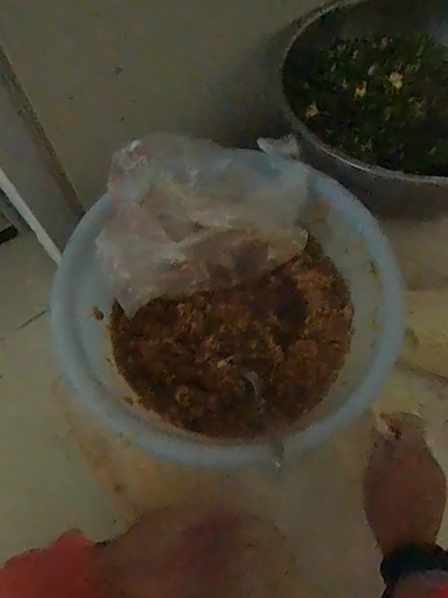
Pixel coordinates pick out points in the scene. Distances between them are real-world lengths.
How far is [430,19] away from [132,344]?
25.78 inches

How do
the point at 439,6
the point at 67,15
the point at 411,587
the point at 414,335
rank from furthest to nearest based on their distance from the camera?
the point at 439,6 > the point at 414,335 > the point at 67,15 > the point at 411,587

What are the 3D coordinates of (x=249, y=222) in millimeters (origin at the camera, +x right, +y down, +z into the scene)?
(30, -89, 527)

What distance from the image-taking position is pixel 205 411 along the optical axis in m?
0.481

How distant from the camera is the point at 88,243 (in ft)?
1.554

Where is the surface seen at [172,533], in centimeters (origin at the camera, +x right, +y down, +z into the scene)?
(-4.6, 20.8, 40.2)

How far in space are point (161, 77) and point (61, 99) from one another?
0.131 meters

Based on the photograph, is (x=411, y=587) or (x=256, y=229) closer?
(x=411, y=587)

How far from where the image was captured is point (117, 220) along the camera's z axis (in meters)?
0.484

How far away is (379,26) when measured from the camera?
0.695 meters

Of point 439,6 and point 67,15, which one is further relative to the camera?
point 439,6

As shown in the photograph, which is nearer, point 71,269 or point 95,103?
point 71,269

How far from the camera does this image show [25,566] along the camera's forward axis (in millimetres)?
348

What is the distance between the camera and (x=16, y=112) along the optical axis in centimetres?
48.7

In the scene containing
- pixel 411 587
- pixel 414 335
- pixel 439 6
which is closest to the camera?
pixel 411 587

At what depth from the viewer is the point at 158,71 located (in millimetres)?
568

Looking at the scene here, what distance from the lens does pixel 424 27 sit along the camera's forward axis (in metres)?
0.690

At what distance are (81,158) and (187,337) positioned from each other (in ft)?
0.889

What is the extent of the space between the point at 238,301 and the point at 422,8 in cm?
55.0

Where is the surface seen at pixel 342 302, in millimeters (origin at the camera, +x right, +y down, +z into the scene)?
(135, 4, 518)

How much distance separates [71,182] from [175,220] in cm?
16.5

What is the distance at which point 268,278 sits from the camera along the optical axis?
531 mm
